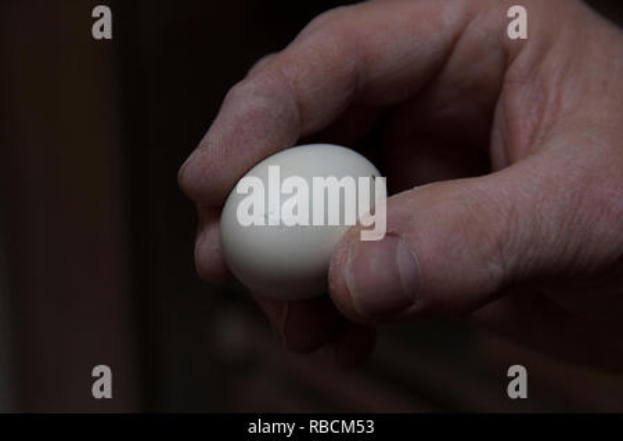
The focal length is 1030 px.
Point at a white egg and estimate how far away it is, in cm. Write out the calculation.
Pixel: (285, 241)
Endpoints: (247, 286), (339, 147)
Span in the image = sqrt((339 - 247)^2 + (286 - 147)^2) = 167 px
Physical span: about 3.2 cm
Distance = focal length * physical span / span in the image = 1030 * 3.2 / 167 = 19.7 cm
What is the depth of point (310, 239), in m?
0.193
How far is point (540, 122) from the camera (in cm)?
22.3
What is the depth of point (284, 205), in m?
0.194
